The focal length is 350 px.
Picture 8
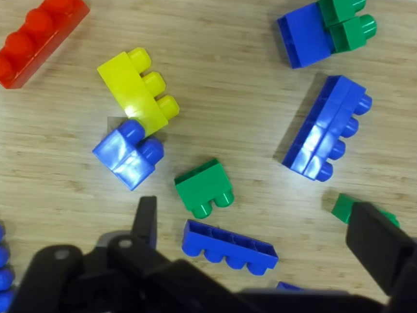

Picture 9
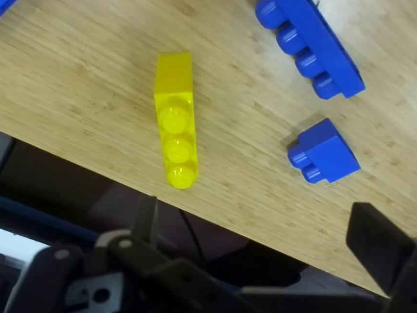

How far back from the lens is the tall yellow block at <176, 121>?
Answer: 10.8 inches.
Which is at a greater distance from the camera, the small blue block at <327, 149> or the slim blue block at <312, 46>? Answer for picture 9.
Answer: The small blue block.
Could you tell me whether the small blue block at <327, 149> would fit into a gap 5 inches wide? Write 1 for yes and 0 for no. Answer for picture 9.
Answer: 1
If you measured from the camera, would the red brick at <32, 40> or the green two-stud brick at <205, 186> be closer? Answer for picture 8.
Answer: The red brick.
